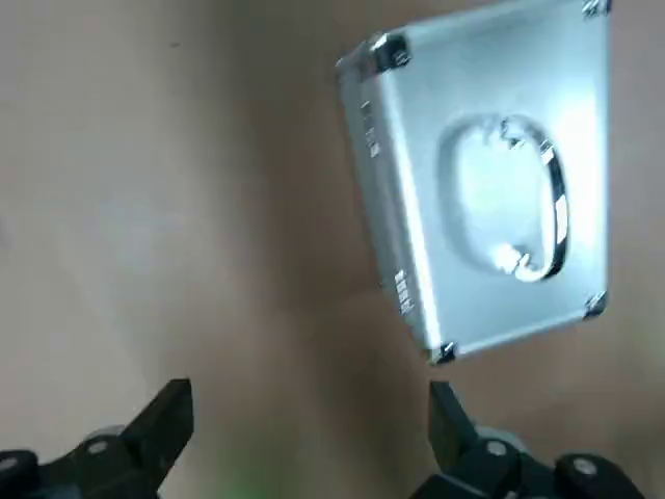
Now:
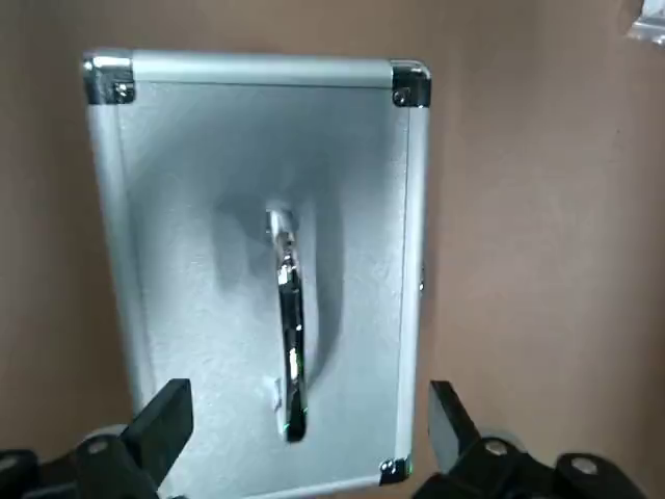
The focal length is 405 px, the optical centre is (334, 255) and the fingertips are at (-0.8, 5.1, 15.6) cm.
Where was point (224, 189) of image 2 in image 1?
[469, 110]
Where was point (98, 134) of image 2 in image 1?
[384, 93]
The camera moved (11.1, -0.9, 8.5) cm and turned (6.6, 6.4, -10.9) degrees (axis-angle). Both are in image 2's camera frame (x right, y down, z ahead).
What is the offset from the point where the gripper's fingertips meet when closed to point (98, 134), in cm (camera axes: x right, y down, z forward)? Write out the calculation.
Same point in image 1: (384, 93)
Lens distortion: small
With the camera's turn undone = (384, 93) rotated by (-6.6, -6.4, 10.9) degrees = (362, 154)
Disparity in x = 362 - 98 = 264 px
Pixels from centre = 362 - 334 = 28 px
Depth = (focal length × move right - pixels from centre × move ahead) / disparity = (405 × 11.1 - 28 × 8.5) / 264 = (4495.5 - 238) / 264 = 4257.5 / 264 = 16.1 cm
Right of the camera = (x - centre x) × depth / focal length = (98 - 334) × 16.1 / 405 = -9.4 cm
Down from the camera = (y - centre y) × depth / focal length = (134 - 255) × 16.1 / 405 = -4.8 cm
Offset = (right, down, depth) - fingertips = (-9.4, -4.8, 16.1) - (-0.8, 5.1, 15.6) = (-8.6, -9.9, 0.5) cm
If I closed now, would that point be between the fingertips? no
